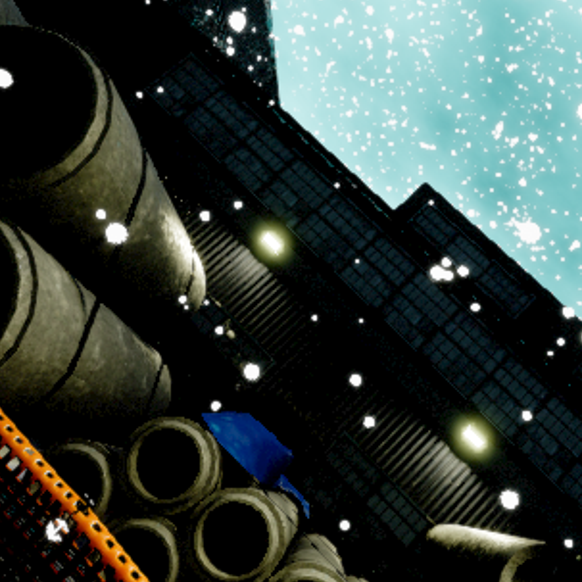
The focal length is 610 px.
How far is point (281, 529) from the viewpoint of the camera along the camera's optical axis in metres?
6.51

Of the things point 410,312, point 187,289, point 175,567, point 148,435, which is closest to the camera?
point 175,567

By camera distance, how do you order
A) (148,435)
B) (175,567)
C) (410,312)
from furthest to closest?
(410,312) > (148,435) > (175,567)

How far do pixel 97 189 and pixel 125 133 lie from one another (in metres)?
0.73

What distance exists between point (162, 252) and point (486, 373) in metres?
7.46

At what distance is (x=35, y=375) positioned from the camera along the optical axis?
633 centimetres

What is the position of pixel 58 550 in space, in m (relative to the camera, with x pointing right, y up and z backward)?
(-1.31, -1.49, -3.54)

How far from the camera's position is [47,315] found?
6139mm

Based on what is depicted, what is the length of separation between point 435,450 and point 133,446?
727cm

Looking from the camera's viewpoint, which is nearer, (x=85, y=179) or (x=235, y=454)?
(x=85, y=179)

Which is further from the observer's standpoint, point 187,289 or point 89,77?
point 187,289

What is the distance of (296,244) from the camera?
44.9ft

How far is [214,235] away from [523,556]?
938cm

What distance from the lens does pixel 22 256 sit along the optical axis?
19.7 ft

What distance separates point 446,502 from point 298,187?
7.60 m

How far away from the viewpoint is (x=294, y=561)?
21.8ft

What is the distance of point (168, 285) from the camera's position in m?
9.74

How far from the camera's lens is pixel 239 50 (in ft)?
93.8

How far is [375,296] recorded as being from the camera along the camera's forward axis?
527 inches

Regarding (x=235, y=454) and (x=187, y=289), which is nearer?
(x=235, y=454)

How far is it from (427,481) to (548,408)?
3039 millimetres

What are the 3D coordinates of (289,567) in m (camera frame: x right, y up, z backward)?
(-0.01, -2.94, -6.38)

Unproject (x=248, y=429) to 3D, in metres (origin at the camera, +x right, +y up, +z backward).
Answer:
(-0.51, -1.75, -7.68)
